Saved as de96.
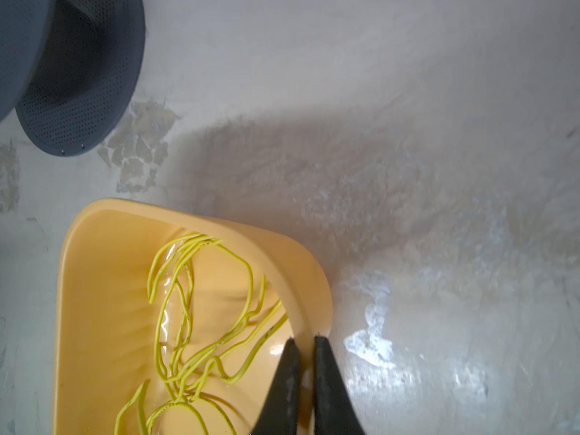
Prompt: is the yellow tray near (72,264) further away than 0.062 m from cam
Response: yep

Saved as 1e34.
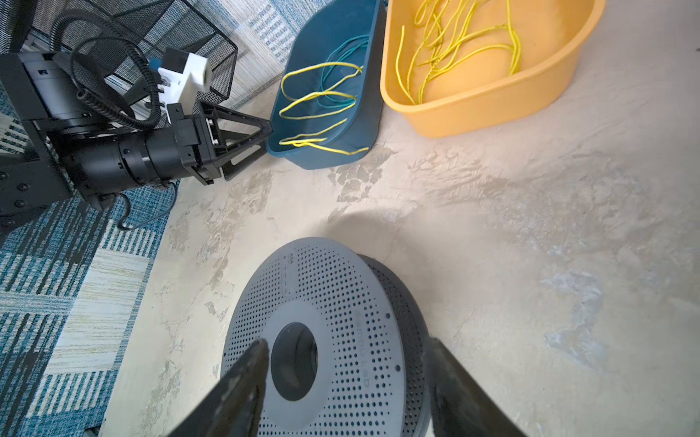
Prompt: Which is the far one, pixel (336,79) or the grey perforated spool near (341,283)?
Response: pixel (336,79)

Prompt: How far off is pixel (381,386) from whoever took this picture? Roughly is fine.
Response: 0.16 m

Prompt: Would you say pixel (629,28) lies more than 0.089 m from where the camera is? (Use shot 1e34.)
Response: yep

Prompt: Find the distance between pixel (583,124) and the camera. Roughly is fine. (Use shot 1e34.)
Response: 0.20 m

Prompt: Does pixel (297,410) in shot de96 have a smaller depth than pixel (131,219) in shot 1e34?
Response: yep

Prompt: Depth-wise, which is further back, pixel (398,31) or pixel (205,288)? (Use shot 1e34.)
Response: pixel (205,288)

